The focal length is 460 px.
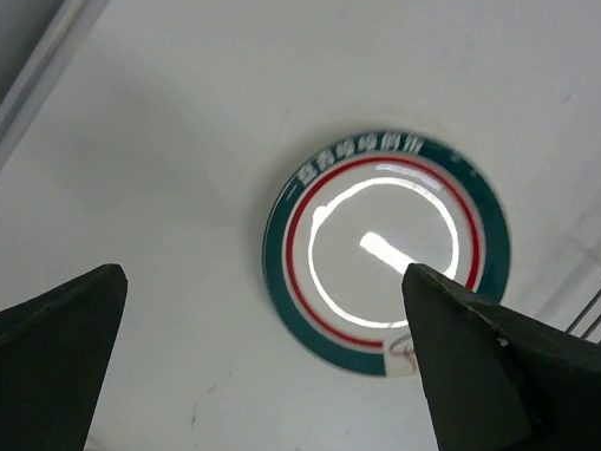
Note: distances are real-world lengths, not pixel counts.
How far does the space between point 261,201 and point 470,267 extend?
7.10 inches

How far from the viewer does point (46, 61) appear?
0.388 m

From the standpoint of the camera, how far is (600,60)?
394 mm

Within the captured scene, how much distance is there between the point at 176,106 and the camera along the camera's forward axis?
386 mm

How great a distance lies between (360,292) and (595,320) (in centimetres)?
20.7

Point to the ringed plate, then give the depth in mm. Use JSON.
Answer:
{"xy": [386, 253], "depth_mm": 386}

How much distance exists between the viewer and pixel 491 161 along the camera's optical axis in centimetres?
39.6

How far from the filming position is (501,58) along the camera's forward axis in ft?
1.284

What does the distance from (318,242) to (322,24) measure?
0.183 metres

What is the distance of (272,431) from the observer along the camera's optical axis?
1.333ft

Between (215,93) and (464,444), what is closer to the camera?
(464,444)

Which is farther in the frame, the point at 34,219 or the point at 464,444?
the point at 34,219

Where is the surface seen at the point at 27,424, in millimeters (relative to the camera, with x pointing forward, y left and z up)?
(91, 55, -40)

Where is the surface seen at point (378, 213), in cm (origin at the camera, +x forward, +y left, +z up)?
(38.3, -6.4, 1.0)

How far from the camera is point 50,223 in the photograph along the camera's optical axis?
15.30 inches

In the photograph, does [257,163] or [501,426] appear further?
[257,163]

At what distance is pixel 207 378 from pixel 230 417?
0.134ft

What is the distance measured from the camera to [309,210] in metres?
0.377
